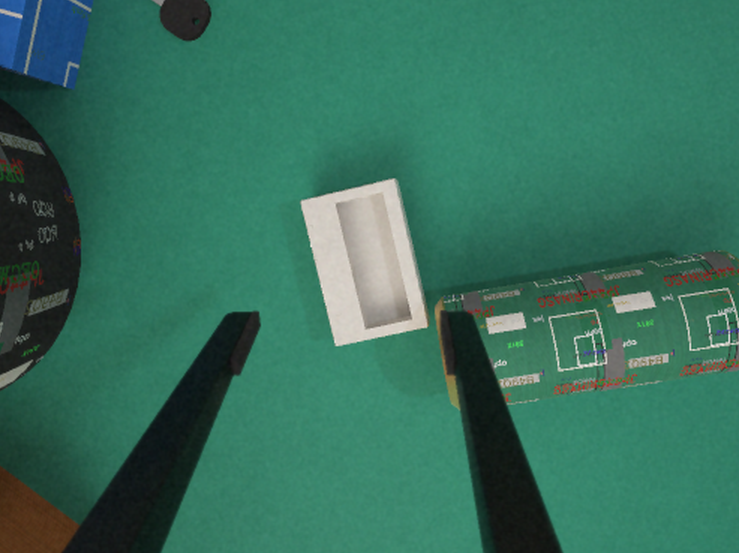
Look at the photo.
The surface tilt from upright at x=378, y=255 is 90 deg.
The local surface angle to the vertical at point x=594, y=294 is 40 deg.
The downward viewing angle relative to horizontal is 80 deg.
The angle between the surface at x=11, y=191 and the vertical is 2 deg.
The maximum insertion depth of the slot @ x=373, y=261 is 1.0 cm.
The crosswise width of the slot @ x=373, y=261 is 2.3 cm.
